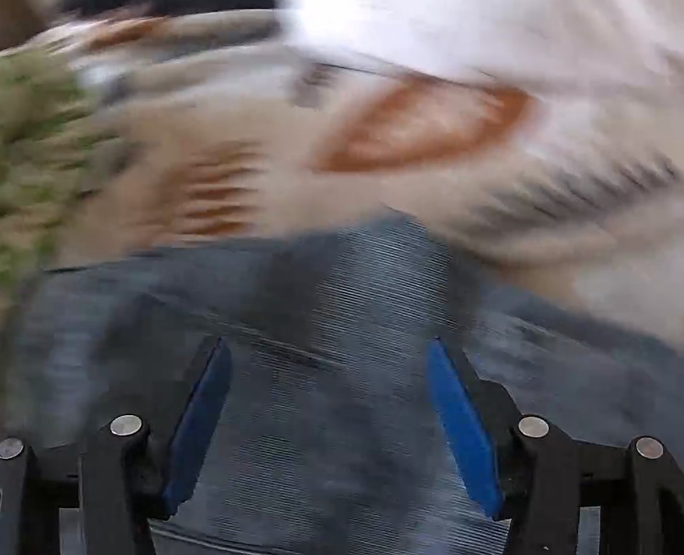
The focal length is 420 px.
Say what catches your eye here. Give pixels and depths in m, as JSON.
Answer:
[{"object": "pants", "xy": [328, 463], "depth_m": 0.169}]

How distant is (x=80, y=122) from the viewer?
316mm

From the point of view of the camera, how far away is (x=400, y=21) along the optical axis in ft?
0.829

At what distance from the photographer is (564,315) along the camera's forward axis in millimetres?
184

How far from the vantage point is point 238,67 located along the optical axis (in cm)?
34.2

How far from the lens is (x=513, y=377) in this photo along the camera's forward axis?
0.174 metres

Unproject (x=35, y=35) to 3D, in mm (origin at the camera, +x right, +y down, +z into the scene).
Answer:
(-746, -570, 687)

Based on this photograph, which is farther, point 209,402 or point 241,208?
point 241,208

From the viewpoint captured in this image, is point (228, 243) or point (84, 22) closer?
point (228, 243)

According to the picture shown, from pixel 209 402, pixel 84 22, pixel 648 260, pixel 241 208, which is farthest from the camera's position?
pixel 84 22

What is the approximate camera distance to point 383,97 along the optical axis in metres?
0.295

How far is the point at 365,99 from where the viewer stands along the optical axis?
0.298 metres

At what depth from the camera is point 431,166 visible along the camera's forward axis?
253mm

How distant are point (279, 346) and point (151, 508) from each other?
12.7 centimetres

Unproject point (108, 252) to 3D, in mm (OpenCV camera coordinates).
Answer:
(-176, -15, 282)

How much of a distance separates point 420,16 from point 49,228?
0.343 meters

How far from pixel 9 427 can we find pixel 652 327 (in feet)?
1.159

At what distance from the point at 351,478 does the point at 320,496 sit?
0.051 feet
